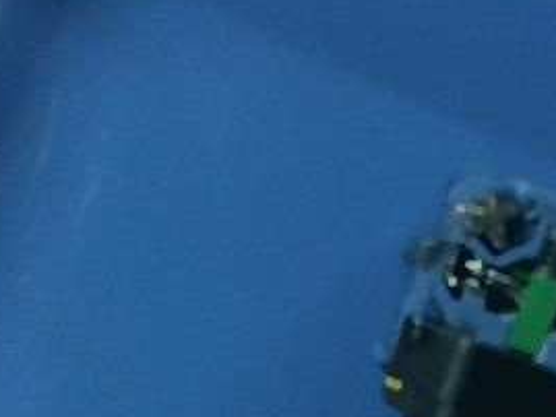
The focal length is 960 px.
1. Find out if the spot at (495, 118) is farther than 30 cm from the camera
No.
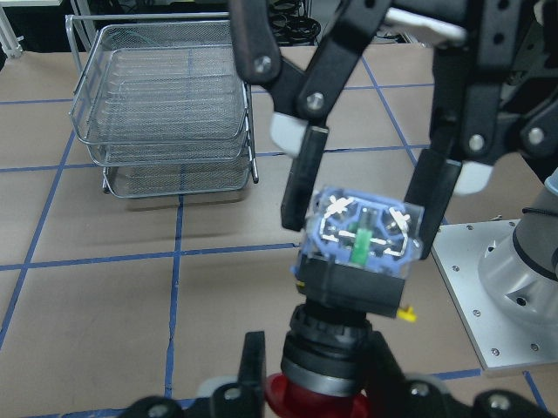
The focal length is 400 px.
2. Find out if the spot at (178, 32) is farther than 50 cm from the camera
Yes.
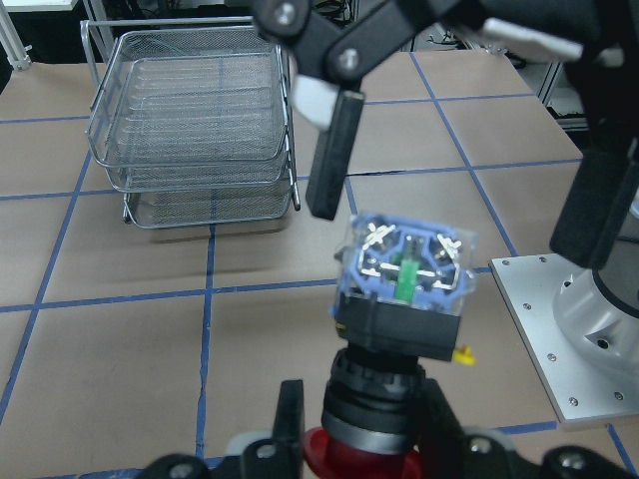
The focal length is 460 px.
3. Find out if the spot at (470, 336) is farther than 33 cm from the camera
Yes.
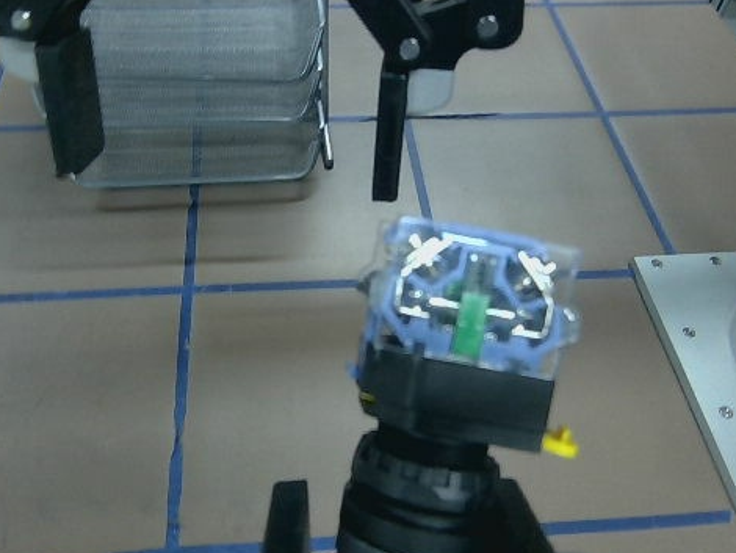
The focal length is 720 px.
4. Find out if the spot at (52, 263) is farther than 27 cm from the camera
Yes.
